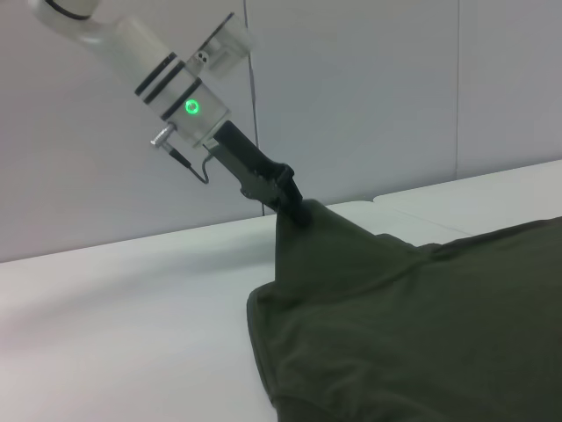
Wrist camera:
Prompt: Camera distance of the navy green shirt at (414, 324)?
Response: 451 millimetres

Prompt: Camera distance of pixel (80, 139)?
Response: 721 millimetres

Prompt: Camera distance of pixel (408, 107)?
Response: 916 millimetres

